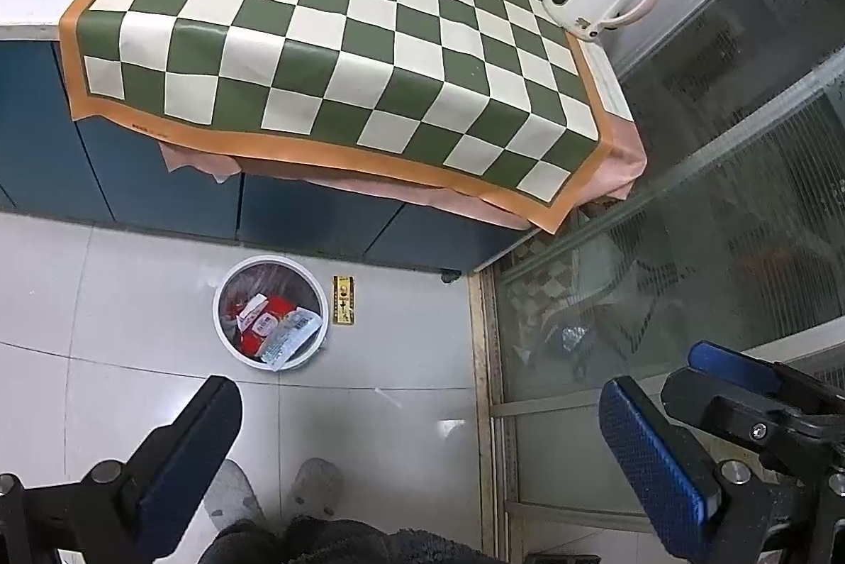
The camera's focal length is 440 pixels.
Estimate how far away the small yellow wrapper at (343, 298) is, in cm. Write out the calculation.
Physical size ≈ 14.3 cm
Endpoints: (343, 275), (343, 325)
Apparent size = 325 - 275 = 50 px
Depth = focal length * physical size / apparent size = 440 * 14.3 / 50 = 125.8 cm
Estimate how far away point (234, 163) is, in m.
0.62
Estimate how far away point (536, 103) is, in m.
0.64
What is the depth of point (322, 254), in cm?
124.0
